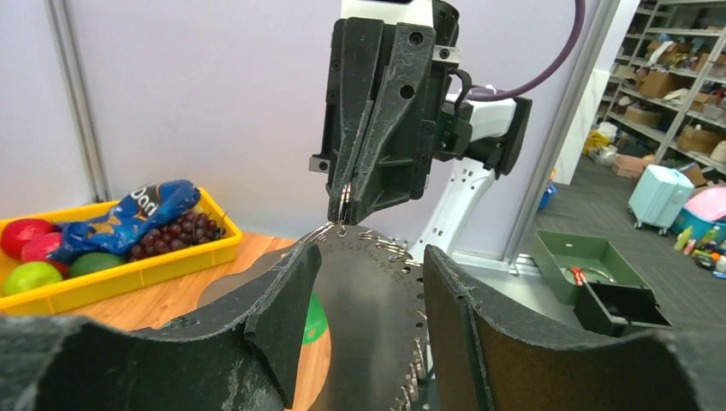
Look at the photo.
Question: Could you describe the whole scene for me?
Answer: A black robot gripper on a white arm pinches a dark gray item with a shiny, toothed edge, while another pair of black fingers sits at the front of the view. On the left, a yellow tray on a wooden surface holds fruit and a blue snack bag. Behind a pale partition on the right are a green box, a light blue suitcase and shelves stacked with boxes.

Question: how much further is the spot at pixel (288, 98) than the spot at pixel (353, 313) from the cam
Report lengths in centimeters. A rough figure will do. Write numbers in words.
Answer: sixty-one centimetres

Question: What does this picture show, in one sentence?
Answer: A robot gripper holds up a dark gray item with a metallic, zipper-like edge above a wooden surface, beside a yellow tray of fruit and a blue snack bag.

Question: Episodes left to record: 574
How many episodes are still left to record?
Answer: 574 episodes

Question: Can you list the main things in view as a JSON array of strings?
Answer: ["robot gripper", "yellow tray", "grapes", "red fruit", "green fruit", "blue snack bag", "dark gray bag with a zipper-like edge", "green box", "black box", "light blue suitcase", "shelves", "cardboard boxes"]

